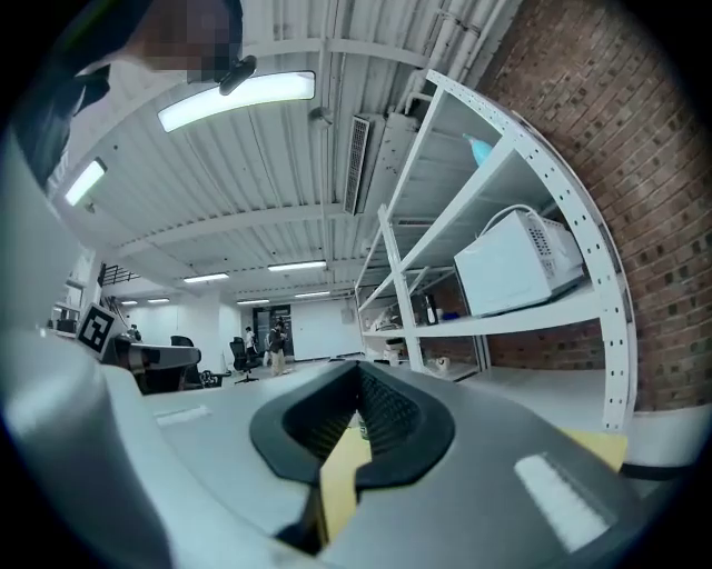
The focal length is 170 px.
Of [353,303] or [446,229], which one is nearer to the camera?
[446,229]

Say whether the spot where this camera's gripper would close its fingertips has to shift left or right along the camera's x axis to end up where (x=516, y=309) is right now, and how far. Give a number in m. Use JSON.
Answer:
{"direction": "right", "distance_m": 0.462}

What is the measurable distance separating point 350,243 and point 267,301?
3.52 metres

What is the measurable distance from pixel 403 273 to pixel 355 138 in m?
1.28

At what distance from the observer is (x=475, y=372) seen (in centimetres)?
102.8

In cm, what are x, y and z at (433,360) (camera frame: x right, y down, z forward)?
(73.0, 82.5, 155.0)

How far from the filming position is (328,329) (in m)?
5.28

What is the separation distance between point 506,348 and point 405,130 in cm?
185.5

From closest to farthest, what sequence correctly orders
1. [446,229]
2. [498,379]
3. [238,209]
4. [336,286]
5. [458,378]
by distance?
1. [446,229]
2. [498,379]
3. [458,378]
4. [238,209]
5. [336,286]

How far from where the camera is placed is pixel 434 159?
0.75m

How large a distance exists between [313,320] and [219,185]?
452.0cm

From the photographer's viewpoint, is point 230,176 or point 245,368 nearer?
point 230,176

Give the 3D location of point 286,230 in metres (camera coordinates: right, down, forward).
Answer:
(-1.305, -0.863, 2.674)

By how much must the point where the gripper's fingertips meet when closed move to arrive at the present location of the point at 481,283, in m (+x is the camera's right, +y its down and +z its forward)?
(0.397, -0.042, 0.376)

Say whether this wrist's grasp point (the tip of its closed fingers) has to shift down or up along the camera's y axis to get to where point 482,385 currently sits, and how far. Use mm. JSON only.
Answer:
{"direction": "down", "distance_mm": 563}

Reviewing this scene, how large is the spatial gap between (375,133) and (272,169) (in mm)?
1180

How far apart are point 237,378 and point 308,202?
462.2 centimetres

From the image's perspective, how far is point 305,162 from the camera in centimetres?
156.8

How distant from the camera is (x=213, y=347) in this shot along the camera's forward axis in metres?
3.77

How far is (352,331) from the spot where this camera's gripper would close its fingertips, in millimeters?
5608

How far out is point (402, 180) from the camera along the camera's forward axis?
866 millimetres

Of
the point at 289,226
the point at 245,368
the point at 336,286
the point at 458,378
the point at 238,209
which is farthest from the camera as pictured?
the point at 336,286

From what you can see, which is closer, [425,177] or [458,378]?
[425,177]

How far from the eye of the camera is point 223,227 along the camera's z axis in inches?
76.50

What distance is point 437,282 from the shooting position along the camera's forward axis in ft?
5.27

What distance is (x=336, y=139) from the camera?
138.1cm

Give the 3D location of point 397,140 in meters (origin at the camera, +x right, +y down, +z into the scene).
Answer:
(0.309, -1.226, 1.194)
